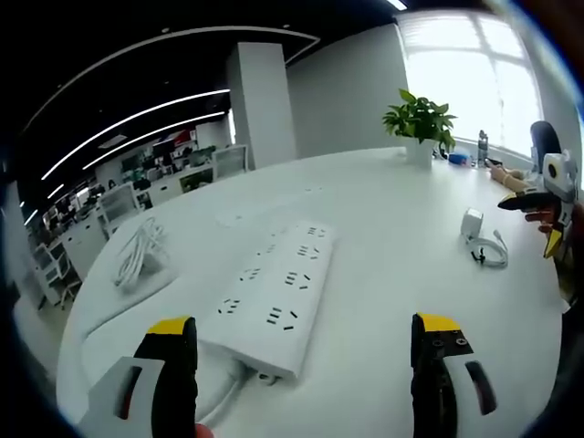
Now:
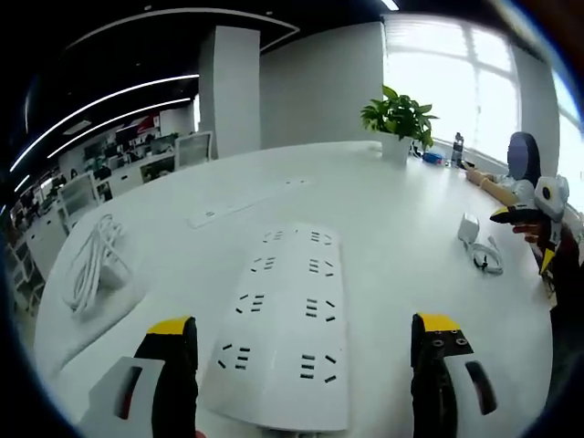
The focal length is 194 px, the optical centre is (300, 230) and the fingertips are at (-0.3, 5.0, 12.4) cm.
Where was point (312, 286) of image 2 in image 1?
[296, 265]
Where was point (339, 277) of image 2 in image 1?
[325, 263]
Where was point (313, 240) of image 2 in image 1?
[309, 233]
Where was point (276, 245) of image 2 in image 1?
[279, 237]
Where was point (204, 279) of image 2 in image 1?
[224, 264]
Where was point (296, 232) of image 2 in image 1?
[296, 227]
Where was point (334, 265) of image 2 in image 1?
[321, 251]
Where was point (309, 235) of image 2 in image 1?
[307, 230]
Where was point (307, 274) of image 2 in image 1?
[295, 256]
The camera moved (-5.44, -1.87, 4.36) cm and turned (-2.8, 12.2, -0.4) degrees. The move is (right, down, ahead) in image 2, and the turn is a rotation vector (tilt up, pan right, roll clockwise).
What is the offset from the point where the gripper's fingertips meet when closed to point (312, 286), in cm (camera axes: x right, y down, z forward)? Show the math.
Same point in image 1: (296, 265)
Lens distortion: small
Without the rotation = (296, 265) rotated by (2.8, -12.2, 0.4) degrees = (254, 256)
Disparity in x = 254 - 312 = -58 px
Pixels from centre = 254 - 300 = -46 px
Depth = (focal length × move right - pixels from centre × move ahead) / disparity = (194 × (-5.44) - (-46) × 4.36) / (-58) = (-1055.36 - (-200.56)) / (-58) = -854.8 / (-58) = 14.7 cm
Right of the camera ≈ 1.0 cm
Down from the camera ≈ 4.5 cm
From the fingertips = (right, down, depth) - fingertips = (1.0, 4.5, 14.7) - (-0.3, 5.0, 12.4) = (1.3, -0.5, 2.3) cm
Between the fingers? no
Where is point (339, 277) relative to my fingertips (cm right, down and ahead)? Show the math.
Same point in image 1: (325, 263)
Lens distortion: small
Without the rotation = (325, 263) rotated by (2.8, -12.2, 0.4) degrees = (283, 253)
Disparity in x = 283 - 339 = -56 px
Pixels from centre = 283 - 300 = -17 px
Depth = (focal length × move right - pixels from centre × move ahead) / disparity = (194 × (-5.44) - (-17) × 4.36) / (-56) = (-1055.36 - (-74.12)) / (-56) = -981.24 / (-56) = 17.5 cm
Right of the camera ≈ 3.7 cm
Down from the camera ≈ 4.5 cm
From the fingertips = (right, down, depth) - fingertips = (3.7, 4.5, 17.5) - (-0.3, 5.0, 12.4) = (4.0, -0.5, 5.1) cm
Between the fingers? no
